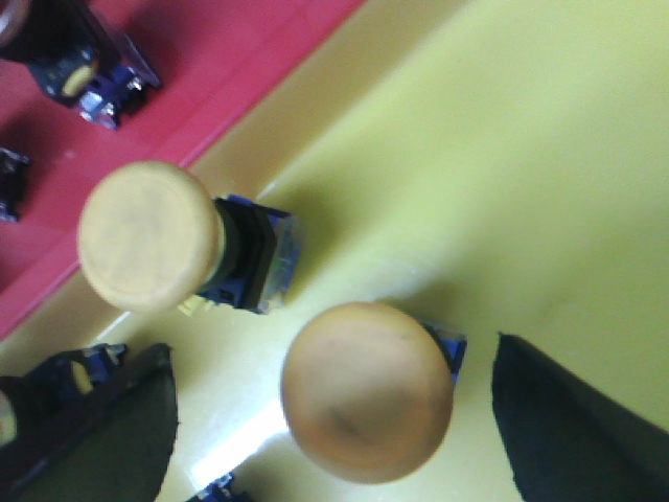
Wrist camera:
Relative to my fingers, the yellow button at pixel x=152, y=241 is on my left.
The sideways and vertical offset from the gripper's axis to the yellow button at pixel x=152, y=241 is 4.7 centimeters left and 2.6 centimeters up.
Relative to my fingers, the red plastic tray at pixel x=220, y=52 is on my left.
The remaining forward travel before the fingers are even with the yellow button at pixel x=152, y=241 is 1.9 centimeters.
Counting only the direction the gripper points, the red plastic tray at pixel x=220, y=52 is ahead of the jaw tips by 13.0 centimeters.
